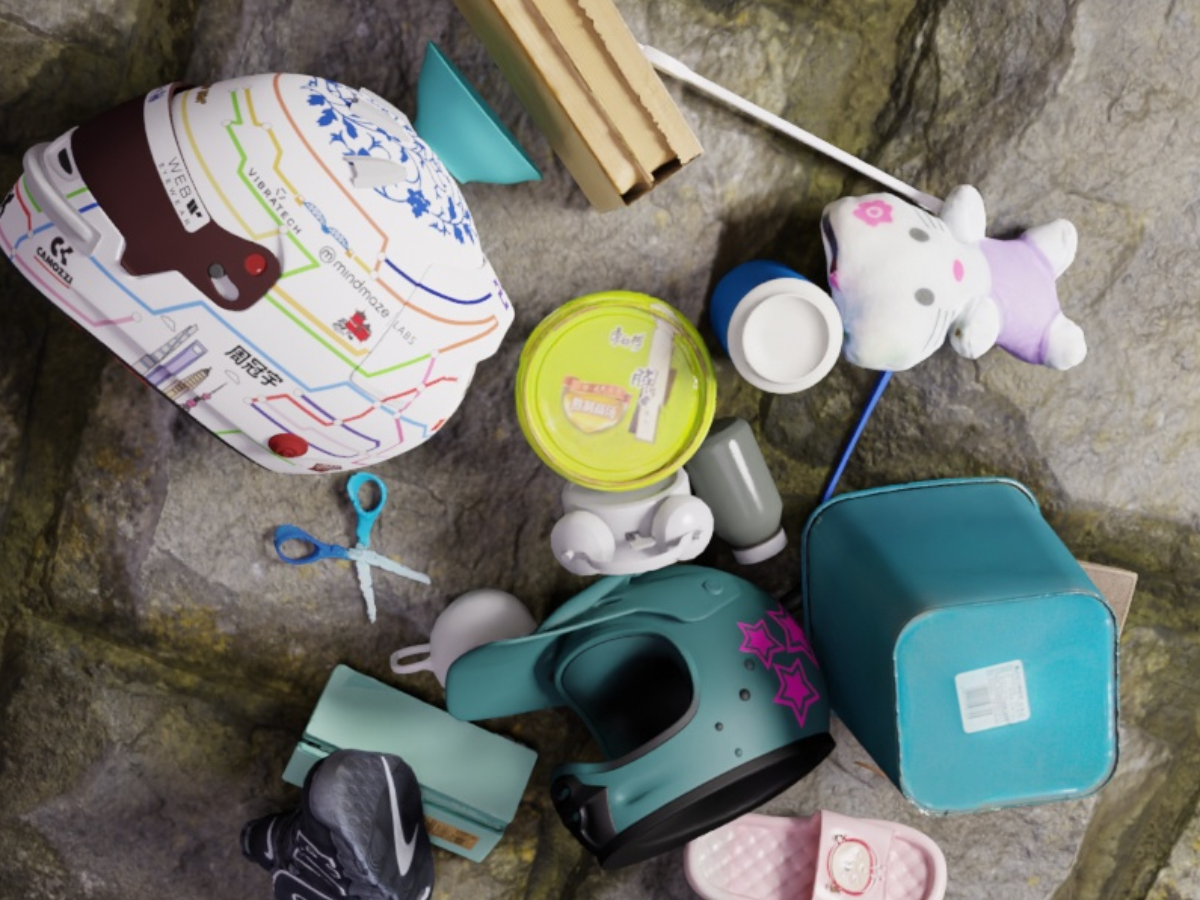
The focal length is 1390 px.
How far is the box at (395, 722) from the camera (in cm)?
115.7
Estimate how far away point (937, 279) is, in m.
0.971
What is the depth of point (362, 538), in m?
1.103
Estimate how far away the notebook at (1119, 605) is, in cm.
115.4
